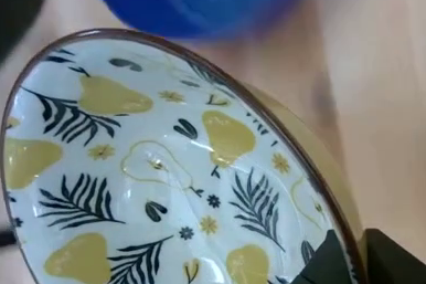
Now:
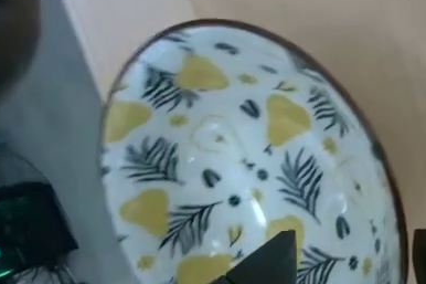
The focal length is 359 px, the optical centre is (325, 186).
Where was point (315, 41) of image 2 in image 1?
out of view
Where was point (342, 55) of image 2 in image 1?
out of view
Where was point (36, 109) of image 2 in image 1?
out of view
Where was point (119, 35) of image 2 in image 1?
out of view
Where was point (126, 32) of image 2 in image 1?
out of view
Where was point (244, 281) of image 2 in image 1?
on the gripper
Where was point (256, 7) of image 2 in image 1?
out of view
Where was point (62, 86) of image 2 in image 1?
out of view
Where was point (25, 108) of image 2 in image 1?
out of view
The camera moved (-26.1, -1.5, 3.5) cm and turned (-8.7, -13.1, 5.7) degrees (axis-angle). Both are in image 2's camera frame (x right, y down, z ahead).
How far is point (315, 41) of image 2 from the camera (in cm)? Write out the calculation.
Same point in image 1: out of view, so can't triangulate
Depth by eye ~ 14.2 cm
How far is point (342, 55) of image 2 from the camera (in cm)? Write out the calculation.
Same point in image 1: out of view, so can't triangulate
Depth by eye ~ 13.8 cm
